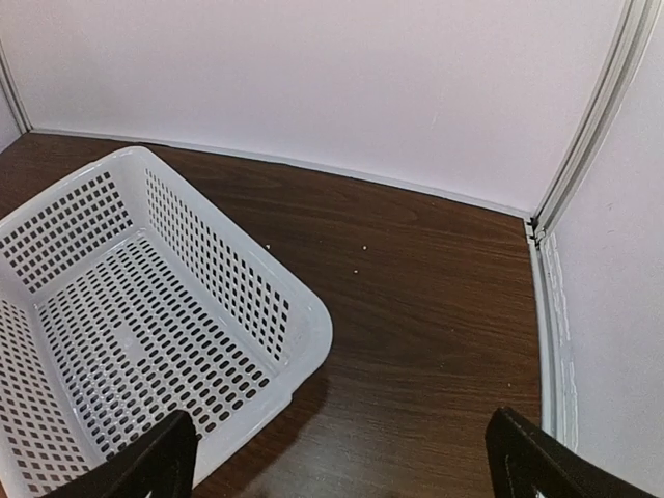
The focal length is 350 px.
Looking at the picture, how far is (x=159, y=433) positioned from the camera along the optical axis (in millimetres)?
74

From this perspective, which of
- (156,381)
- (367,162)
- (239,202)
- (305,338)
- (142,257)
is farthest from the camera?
(367,162)

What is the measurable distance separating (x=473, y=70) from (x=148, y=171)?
1.320 ft

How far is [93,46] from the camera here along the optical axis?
0.46 metres

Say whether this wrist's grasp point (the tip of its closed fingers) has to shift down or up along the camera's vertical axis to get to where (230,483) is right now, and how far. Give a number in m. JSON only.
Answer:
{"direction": "down", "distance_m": 0.138}

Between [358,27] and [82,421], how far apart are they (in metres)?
0.53

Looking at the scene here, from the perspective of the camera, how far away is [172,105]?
52.1cm

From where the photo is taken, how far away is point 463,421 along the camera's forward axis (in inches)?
10.98

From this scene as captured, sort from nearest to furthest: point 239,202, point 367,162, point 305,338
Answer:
point 305,338 < point 239,202 < point 367,162

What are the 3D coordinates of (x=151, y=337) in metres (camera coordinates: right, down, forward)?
(-0.183, 0.090, 0.308)

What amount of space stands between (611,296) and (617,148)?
0.596ft

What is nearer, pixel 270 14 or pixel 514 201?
pixel 270 14

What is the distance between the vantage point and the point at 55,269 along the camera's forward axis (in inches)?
12.95

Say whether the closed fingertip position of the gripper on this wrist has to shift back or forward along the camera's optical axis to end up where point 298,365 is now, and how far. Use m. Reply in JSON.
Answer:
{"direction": "forward", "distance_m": 0.116}

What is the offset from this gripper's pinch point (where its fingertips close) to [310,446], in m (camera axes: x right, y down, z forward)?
(-0.024, 0.112, 0.169)

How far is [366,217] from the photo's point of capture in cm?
44.9

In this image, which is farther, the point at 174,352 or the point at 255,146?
the point at 255,146

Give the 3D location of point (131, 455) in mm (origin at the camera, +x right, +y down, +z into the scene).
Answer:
(-48, 49, 62)

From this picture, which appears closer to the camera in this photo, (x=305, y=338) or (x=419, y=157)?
(x=305, y=338)

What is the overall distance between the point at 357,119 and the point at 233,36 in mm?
215

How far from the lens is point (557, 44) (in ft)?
1.03

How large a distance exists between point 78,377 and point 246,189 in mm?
322

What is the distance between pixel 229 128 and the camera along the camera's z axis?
0.53 meters

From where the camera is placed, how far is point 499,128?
41.7 centimetres

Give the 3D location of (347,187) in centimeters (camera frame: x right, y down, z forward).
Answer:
(1.4, -8.4, 48.9)

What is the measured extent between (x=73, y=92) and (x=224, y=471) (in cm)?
75.2

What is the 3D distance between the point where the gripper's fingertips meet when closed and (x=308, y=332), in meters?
0.14
